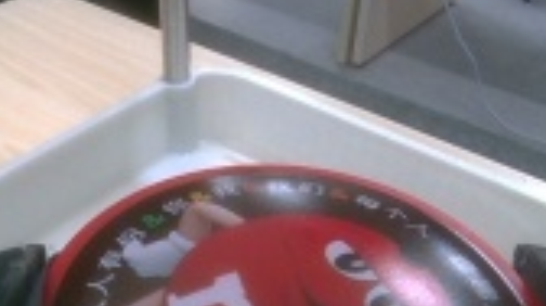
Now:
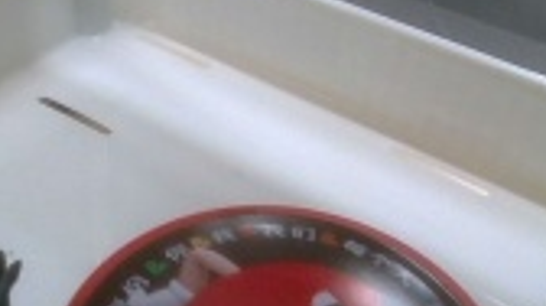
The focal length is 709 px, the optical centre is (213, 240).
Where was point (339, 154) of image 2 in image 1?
hidden
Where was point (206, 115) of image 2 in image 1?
hidden
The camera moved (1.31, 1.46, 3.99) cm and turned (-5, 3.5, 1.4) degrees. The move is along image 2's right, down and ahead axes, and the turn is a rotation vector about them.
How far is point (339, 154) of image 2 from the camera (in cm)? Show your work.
In image 1: hidden, so can't triangulate
Estimated depth ≈ 24.6 cm
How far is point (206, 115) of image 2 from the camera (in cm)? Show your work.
In image 1: hidden, so can't triangulate
Estimated depth ≈ 25.8 cm
